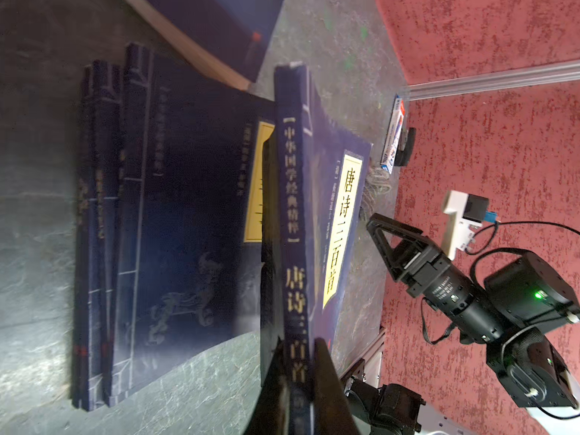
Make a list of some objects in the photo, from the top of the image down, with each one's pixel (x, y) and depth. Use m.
1. black plastic object: [403, 155]; 0.696 m
2. black plastic object: [416, 261]; 0.315 m

